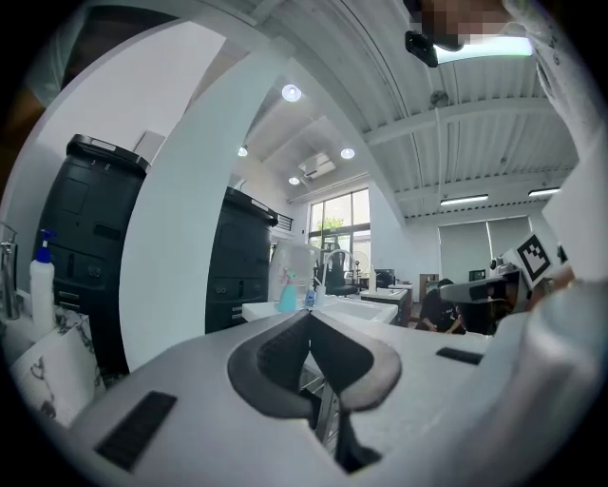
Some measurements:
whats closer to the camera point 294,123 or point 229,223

point 229,223

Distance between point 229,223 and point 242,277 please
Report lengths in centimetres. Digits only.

28.4

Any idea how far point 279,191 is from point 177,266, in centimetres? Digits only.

711.4

